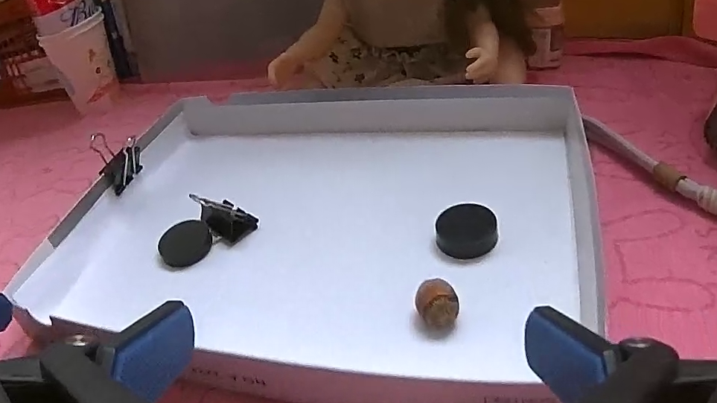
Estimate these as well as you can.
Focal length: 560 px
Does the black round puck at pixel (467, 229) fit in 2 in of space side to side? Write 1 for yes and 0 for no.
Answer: 1
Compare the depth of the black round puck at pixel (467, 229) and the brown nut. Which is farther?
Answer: the black round puck
